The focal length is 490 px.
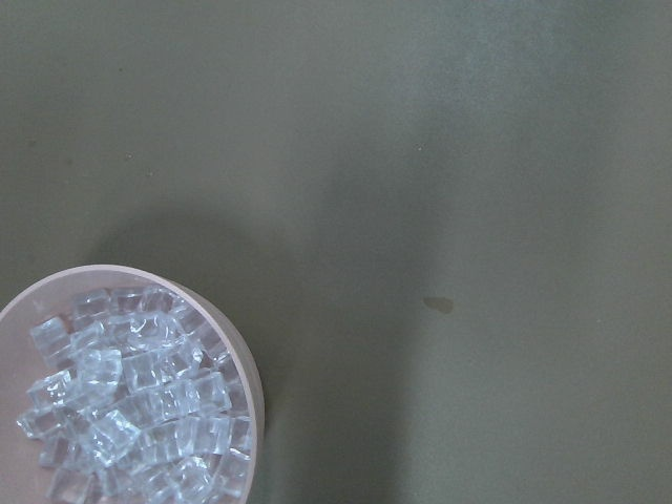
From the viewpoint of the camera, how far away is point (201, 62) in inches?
15.61

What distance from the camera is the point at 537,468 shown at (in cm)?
34.2

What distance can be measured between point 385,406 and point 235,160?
22.4 centimetres

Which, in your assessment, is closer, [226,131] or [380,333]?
[380,333]

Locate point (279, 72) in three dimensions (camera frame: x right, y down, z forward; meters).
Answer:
(-0.045, -0.141, 0.384)

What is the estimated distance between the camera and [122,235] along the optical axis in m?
0.404

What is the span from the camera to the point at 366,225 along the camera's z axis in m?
0.368

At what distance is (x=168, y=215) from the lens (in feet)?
1.303

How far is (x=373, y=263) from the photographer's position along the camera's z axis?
367mm

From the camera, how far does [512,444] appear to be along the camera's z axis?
13.58 inches

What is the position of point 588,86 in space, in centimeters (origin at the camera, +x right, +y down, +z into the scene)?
(17.8, -11.6, 34.3)

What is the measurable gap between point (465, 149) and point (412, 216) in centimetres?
6.3

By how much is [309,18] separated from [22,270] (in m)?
0.323

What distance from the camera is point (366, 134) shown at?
0.370 metres

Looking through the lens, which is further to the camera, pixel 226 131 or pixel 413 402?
pixel 226 131

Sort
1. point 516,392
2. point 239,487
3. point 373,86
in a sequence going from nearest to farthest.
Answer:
1. point 239,487
2. point 516,392
3. point 373,86

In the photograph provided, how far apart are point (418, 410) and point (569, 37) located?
0.954ft

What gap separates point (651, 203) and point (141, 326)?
1.184ft

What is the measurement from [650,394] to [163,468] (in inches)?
13.20

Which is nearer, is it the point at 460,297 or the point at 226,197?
the point at 460,297

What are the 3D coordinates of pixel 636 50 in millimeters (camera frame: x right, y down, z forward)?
(210, -140, 339)

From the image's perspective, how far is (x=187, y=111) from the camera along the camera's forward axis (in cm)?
39.7

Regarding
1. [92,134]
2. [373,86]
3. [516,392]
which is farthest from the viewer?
[92,134]
